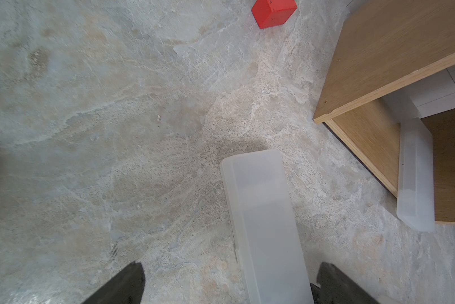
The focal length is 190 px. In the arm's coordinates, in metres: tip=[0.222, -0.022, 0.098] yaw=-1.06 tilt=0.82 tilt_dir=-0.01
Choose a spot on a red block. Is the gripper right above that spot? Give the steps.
Red block: pixel (274, 7)
Going straight down, the gripper lands at: (185, 241)
Error right in the picture ≈ 0.095 m
Error up in the picture ≈ 0.265 m
Picture right, in the arm's axes = (cos(yaw), sin(yaw)) = (cos(-1.06), sin(-1.06)) = (0.489, -0.872)
Picture up, in the arm's axes = (-sin(yaw), cos(yaw)) = (0.872, 0.489)
Move = error right × picture right + error up × picture up = 0.095 × (0.489, -0.872) + 0.265 × (0.872, 0.489) = (0.278, 0.047) m
Goal = tip + move = (0.222, -0.022) + (0.278, 0.047) = (0.500, 0.025) m
Length of the move = √(0.278² + 0.047²) = 0.282 m
Lined up (within 0.02 m)? 0.282 ≥ 0.02, so no
